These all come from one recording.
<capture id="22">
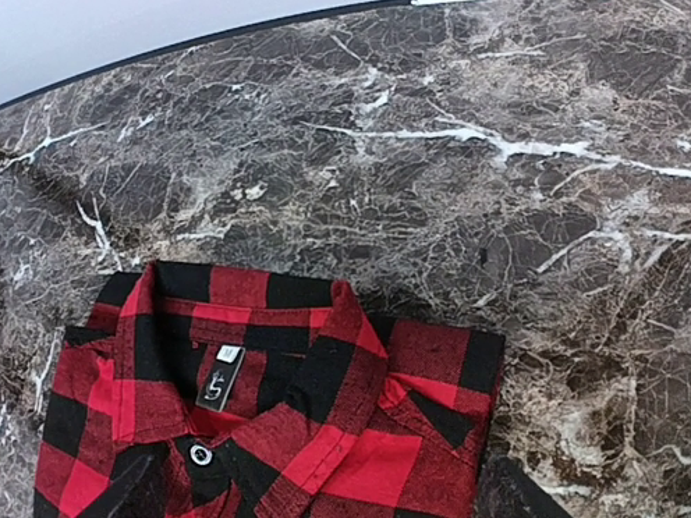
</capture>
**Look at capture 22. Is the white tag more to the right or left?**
Left

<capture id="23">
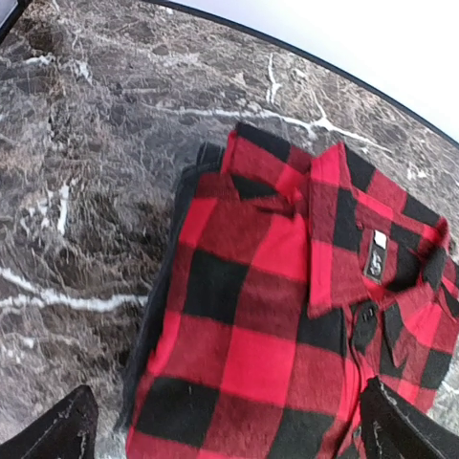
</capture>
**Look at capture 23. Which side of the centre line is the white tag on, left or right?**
Right

